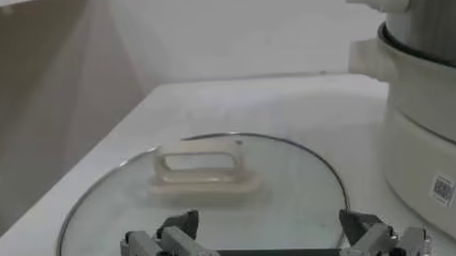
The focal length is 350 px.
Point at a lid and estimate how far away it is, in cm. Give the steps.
Pixel: (268, 199)
Edges: (58, 243), (335, 174)
Apparent size = sqrt((335 - 58)^2 + (243 - 174)^2) = 285 px
Real size: about 28.5 cm
Depth = focal length * real size / apparent size = 350 * 28.5 / 285 = 35.0 cm
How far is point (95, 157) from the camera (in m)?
0.476
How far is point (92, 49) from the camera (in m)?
0.712
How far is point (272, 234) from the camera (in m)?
0.313
